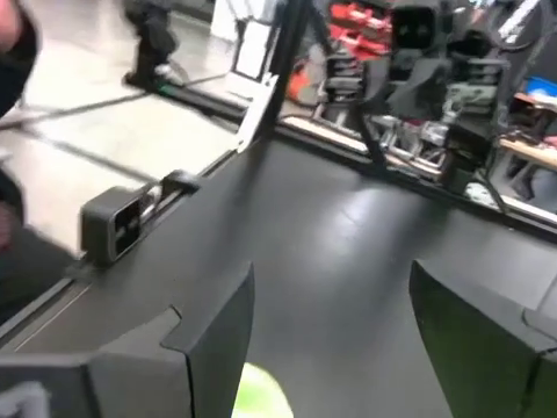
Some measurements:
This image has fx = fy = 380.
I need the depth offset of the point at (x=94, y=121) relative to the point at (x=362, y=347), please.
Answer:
2242 mm.
